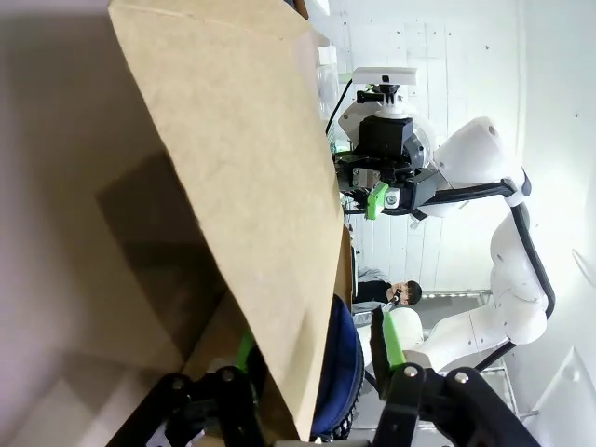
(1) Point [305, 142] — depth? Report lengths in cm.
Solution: 21.6
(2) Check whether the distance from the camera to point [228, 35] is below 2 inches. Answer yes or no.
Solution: no
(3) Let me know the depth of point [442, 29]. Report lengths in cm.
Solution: 244.0
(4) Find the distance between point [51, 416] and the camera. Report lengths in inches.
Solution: 3.6
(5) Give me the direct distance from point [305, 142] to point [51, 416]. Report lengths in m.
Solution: 0.207
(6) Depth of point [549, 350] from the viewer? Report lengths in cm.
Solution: 216.4
